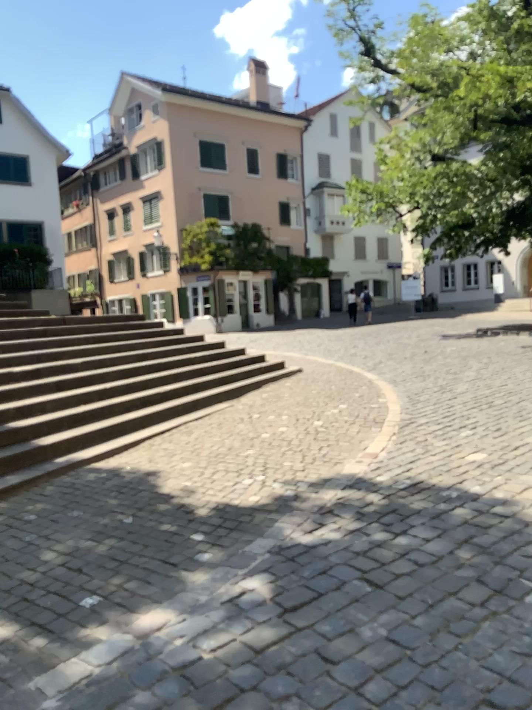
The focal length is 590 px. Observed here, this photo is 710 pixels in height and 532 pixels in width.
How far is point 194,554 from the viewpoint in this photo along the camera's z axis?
11.5ft

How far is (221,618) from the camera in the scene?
2.77 metres

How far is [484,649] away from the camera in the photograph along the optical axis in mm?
2393

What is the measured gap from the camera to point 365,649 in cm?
245

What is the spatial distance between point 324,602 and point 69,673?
46.4 inches

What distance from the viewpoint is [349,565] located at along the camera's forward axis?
3.22 metres

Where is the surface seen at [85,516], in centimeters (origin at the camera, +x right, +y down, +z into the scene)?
(-127, 114, 412)

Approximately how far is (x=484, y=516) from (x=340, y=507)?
943mm

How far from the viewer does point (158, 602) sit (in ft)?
9.74

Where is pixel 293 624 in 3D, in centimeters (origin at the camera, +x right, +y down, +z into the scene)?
(12, 123, 267)

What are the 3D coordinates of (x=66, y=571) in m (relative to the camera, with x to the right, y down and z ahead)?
(-1.14, 1.24, 3.34)

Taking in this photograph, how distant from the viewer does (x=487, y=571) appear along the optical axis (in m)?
3.04

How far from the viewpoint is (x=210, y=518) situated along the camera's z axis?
13.2 ft

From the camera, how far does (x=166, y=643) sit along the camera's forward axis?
8.55 feet
